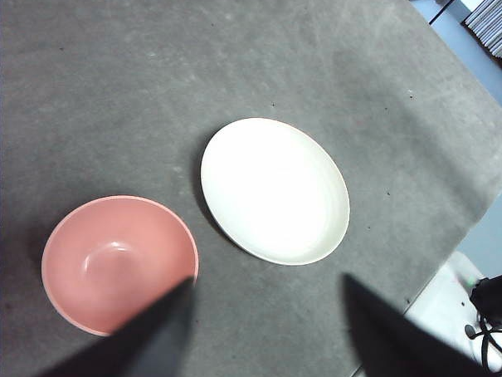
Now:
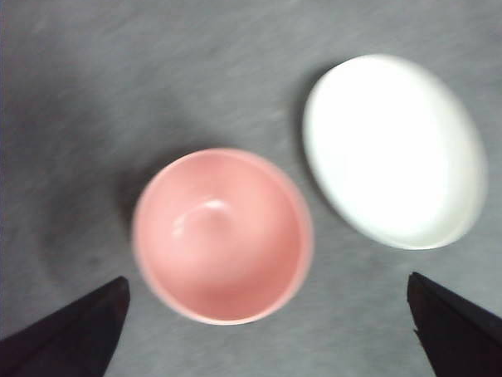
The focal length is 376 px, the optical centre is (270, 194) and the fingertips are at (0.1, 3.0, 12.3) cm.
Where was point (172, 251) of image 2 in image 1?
[79, 286]
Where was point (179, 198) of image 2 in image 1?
[85, 239]
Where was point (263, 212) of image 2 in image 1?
[163, 246]
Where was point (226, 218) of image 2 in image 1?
[130, 255]
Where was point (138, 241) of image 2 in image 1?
[46, 279]
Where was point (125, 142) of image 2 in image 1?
[40, 201]
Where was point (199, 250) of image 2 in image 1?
[106, 284]
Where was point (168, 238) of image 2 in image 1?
[75, 275]
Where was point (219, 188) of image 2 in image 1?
[121, 228]
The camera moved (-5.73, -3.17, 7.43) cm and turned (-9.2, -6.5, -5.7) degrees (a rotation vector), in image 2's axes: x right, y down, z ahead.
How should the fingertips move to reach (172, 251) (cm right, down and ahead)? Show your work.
In image 1: (79, 286)
Lens distortion: small
With the camera's turn undone = (79, 286) rotated by (9.2, 6.5, 5.7) degrees = (129, 205)
Shift in y = 205 - 251 = -46 px
Pixels from centre = 205 - 194 = 11 px
Depth = (focal length × move down - pixels from centre × move ahead) / shift = (376 × (-3.17) - 11 × 7.43) / (-46) = (-1191.92 - 81.73) / (-46) = -1273.65 / (-46) = 27.7 cm
Right of the camera = (x - centre x) × depth / focal length = (172 - 270) × 27.7 / 376 = -7.2 cm
Down from the camera = (y - centre y) × depth / focal length = (251 - 194) × 27.7 / 376 = 4.2 cm
Offset = (right, down, depth) - fingertips = (-7.2, 4.2, 27.7) - (0.1, 3.0, 12.3) = (-7.3, 1.2, 15.4) cm
Between the fingers? no
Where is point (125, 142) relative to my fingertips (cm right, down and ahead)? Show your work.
In image 1: (40, 201)
Lens distortion: small
With the camera's turn undone = (40, 201) rotated by (9.2, 6.5, 5.7) degrees = (96, 122)
Shift in x = 96 - 125 = -29 px
Pixels from centre = 96 - 270 = -174 px
Depth = (focal length × move right - pixels from centre × move ahead) / shift = (376 × (-5.73) - (-174) × 7.43) / (-29) = (-2154.48 - (-1292.82)) / (-29) = -861.66 / (-29) = 29.7 cm
Right of the camera ≈ -11.3 cm
Down from the camera ≈ -4.1 cm
Offset = (right, down, depth) - fingertips = (-11.3, -4.1, 29.7) - (0.1, 3.0, 12.3) = (-11.4, -7.1, 17.4) cm
Between the fingers? no
